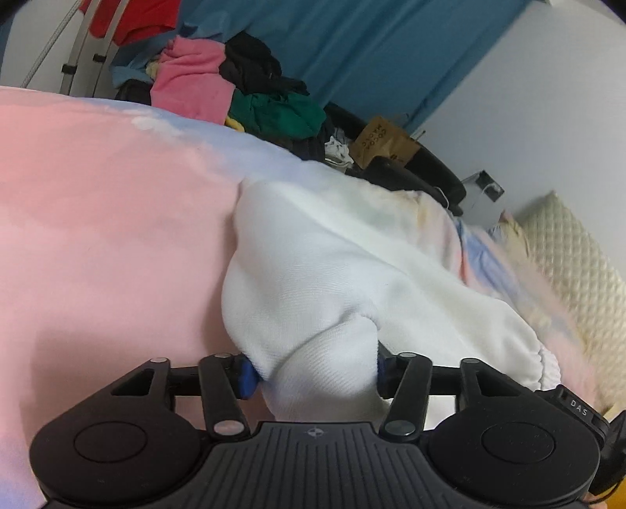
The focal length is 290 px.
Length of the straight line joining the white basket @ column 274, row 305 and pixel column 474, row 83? This photo doesn't show any white basket.
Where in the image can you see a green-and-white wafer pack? I can't answer that: there isn't a green-and-white wafer pack in the photo.
Depth estimate for pixel column 304, row 48, please. That's 108.2 cm.
Which is further off, pixel column 169, row 141 or pixel column 424, row 36? I'd go with pixel column 424, row 36.
